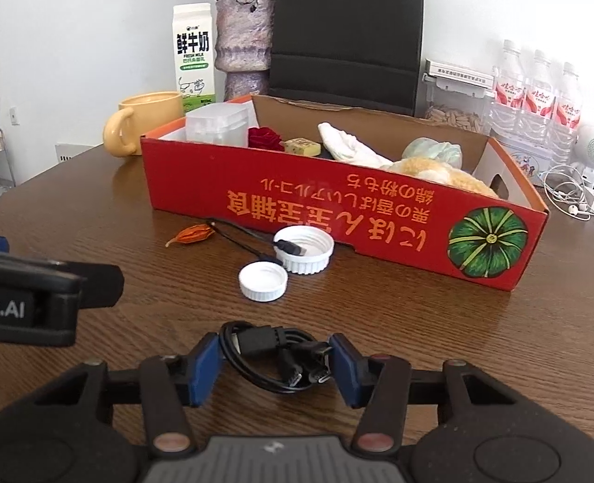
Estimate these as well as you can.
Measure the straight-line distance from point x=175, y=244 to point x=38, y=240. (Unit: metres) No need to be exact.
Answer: 0.15
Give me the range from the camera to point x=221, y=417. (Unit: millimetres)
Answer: 145
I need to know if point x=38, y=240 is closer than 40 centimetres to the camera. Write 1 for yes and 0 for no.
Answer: 1
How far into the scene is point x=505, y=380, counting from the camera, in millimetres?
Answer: 164
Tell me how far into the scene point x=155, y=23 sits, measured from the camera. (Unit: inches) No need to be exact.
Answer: 28
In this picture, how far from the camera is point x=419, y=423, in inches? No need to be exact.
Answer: 6
